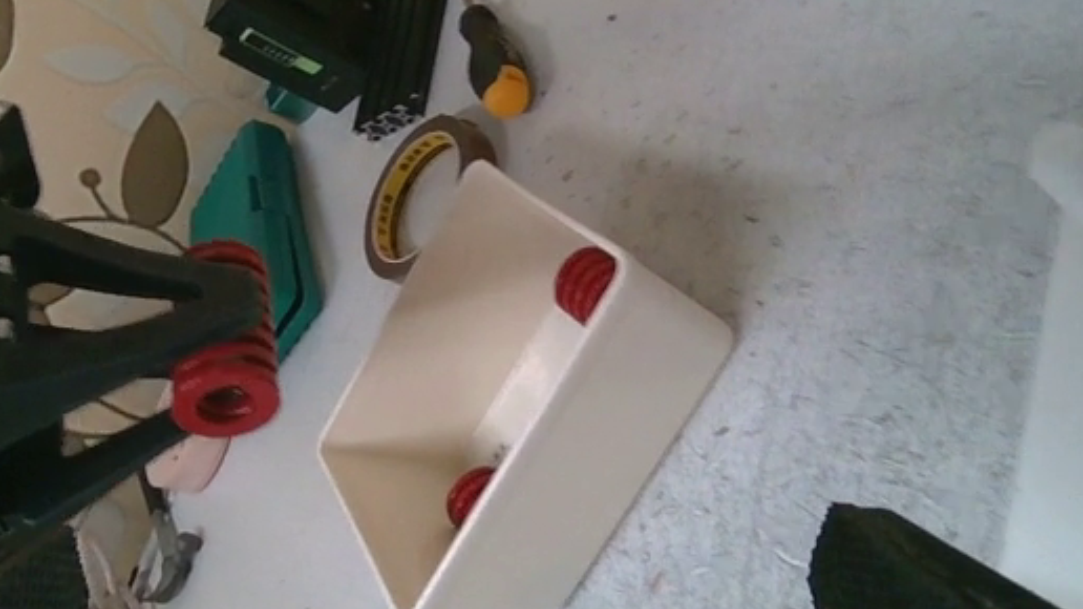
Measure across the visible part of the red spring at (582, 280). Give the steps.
Actual span ≈ 2.8 cm
Edge pixels: (564, 309), (602, 249)
Span in pixels = √((602 − 564)² + (309 − 249)²) = 71 px
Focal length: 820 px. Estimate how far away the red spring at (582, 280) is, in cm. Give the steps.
Distance from the camera = focal length × actual span / span in pixels = 820 × 2.8 / 71 = 32.3 cm
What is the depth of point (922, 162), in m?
0.253
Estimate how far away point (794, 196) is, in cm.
28.7
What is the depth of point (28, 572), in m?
0.084
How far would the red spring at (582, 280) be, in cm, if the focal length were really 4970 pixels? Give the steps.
Distance from the camera = focal length × actual span / span in pixels = 4970 × 2.8 / 71 = 196.0 cm
